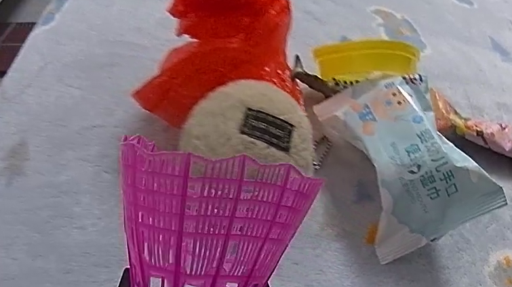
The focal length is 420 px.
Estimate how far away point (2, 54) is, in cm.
103.6
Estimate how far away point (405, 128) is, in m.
0.192
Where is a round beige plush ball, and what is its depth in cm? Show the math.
Location: (255, 118)
Edges: (191, 112), (311, 132)
Size in pixels = √((311 − 191)² + (132 − 112)²) = 122 px
Actual size ≈ 6.1 cm
Depth = focal length × actual size / size in pixels = 420 × 6.1 / 122 = 21.0 cm
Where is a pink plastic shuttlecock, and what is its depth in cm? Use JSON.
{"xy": [210, 229], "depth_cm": 8.1}
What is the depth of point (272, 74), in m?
0.236
